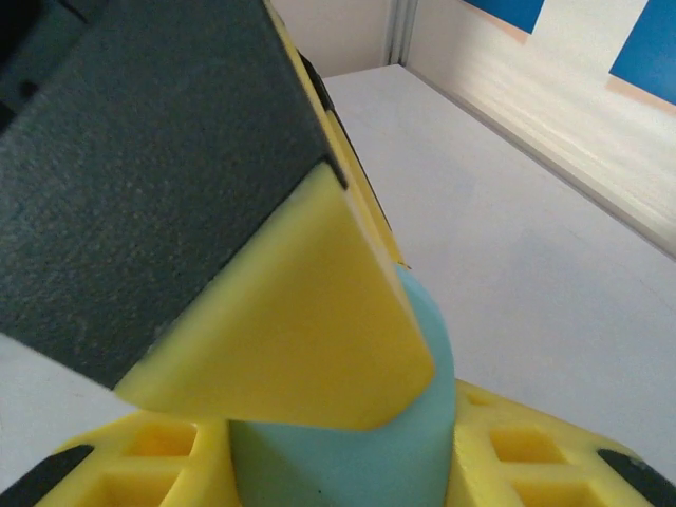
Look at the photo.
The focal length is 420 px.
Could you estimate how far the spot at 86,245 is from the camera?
4.6 cm
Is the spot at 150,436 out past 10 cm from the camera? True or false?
false
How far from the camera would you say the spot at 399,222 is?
48.2 cm
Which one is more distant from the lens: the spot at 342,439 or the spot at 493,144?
the spot at 493,144
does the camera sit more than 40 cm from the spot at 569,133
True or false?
true
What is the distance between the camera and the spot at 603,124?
51.6 cm
